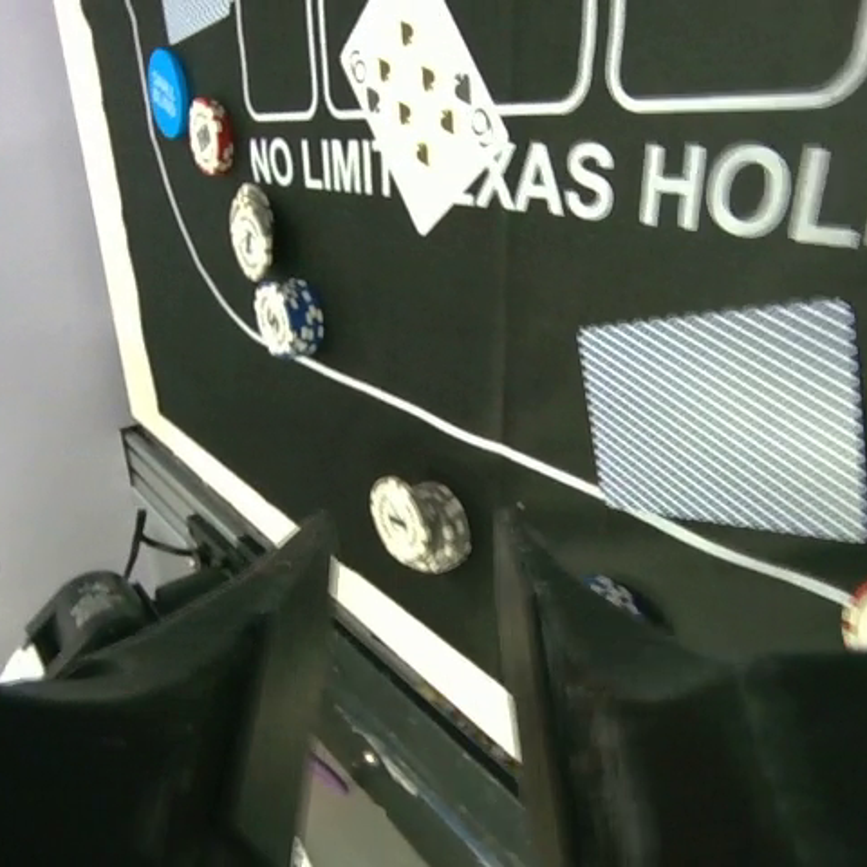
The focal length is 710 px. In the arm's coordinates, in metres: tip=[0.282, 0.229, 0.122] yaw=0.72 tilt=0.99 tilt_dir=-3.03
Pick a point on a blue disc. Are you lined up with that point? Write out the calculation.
Blue disc: pixel (168, 85)
Where the gripper would land, going straight down: (705, 418)
Offset right in the image ≈ -0.369 m
Offset up in the image ≈ 0.119 m
Image right, in the arm's axes = (cos(yaw), sin(yaw)) = (cos(0.72), sin(0.72)) = (0.752, 0.659)
Image up, in the arm's axes = (-sin(yaw), cos(yaw)) = (-0.659, 0.752)
Move = offset right × image right + offset up × image up = -0.369 × (0.752, 0.659) + 0.119 × (-0.659, 0.752) = (-0.356, -0.154) m
Target = tip + move = (0.282, 0.229) + (-0.356, -0.154) = (-0.074, 0.075) m
Distance to move = √((-0.356)² + (-0.154)²) = 0.388 m
Lined up (within 0.02 m)? 0.388 ≥ 0.02, so no
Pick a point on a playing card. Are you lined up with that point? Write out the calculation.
Playing card: pixel (409, 64)
Where the gripper would land, going straight down: (705, 418)
Offset right in the image ≈ -0.136 m
Offset up in the image ≈ 0.107 m
Image right, in the arm's axes = (cos(yaw), sin(yaw)) = (cos(0.72), sin(0.72)) = (0.752, 0.659)
Image up, in the arm's axes = (-sin(yaw), cos(yaw)) = (-0.659, 0.752)
Move = offset right × image right + offset up × image up = -0.136 × (0.752, 0.659) + 0.107 × (-0.659, 0.752) = (-0.173, -0.009) m
Target = tip + move = (0.282, 0.229) + (-0.173, -0.009) = (0.109, 0.220) m
Distance to move = √((-0.173)² + (-0.009)²) = 0.173 m
Lined up (within 0.02 m)? 0.173 ≥ 0.02, so no
